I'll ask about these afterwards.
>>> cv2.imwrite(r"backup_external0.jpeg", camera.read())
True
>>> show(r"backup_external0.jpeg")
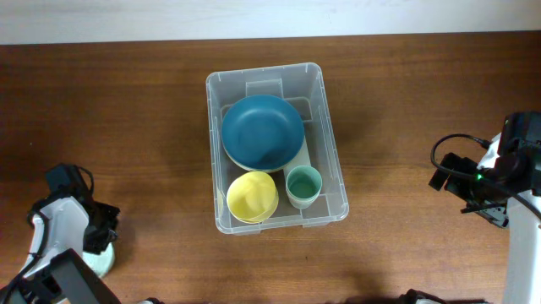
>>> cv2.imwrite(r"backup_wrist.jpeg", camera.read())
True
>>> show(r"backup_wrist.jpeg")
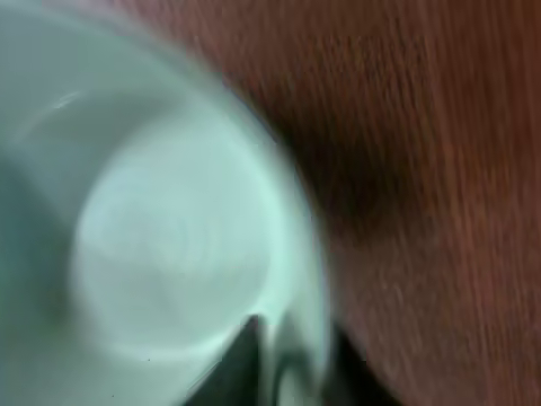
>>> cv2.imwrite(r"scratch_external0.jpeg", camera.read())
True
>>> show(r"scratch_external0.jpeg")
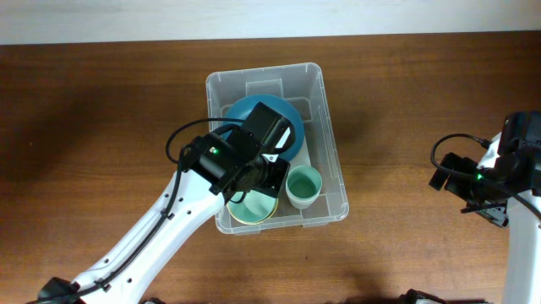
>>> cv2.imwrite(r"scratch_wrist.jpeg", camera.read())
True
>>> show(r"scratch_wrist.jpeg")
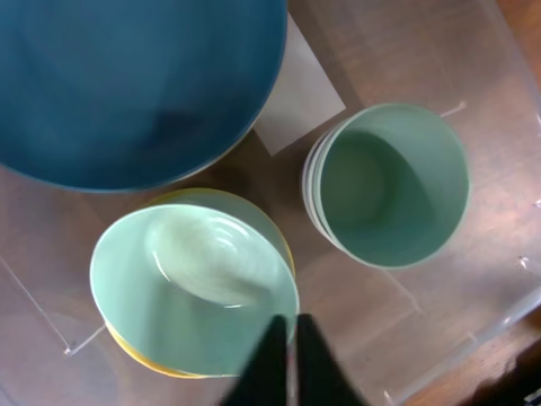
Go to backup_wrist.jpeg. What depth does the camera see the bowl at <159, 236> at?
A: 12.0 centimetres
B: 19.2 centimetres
A
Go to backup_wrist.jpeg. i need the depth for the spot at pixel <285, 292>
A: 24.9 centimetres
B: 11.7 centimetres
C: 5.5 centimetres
B
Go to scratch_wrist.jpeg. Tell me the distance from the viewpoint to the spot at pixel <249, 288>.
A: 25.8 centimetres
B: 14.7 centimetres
A
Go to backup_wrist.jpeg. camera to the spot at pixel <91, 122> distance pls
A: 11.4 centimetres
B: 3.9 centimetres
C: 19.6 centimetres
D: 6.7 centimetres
A
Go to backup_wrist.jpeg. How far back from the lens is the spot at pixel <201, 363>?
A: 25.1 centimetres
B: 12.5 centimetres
B
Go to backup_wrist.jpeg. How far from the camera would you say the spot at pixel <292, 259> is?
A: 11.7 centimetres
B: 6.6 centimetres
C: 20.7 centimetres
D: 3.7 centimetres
A
